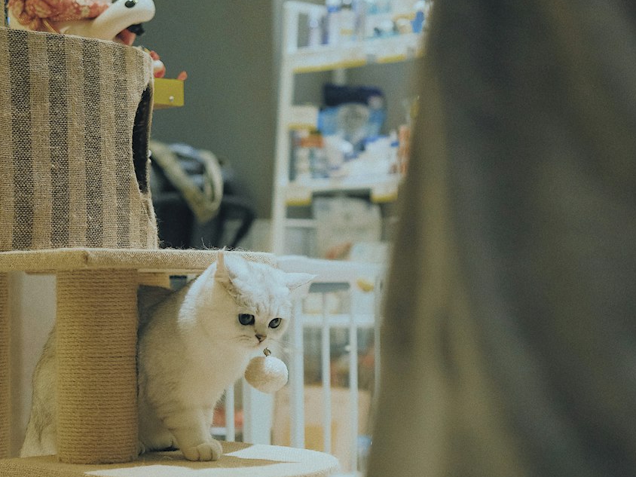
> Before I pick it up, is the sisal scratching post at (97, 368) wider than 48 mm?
yes
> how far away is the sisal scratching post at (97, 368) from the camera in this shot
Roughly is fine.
approximately 245 cm
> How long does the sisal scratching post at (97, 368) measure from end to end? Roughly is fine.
approximately 27 cm
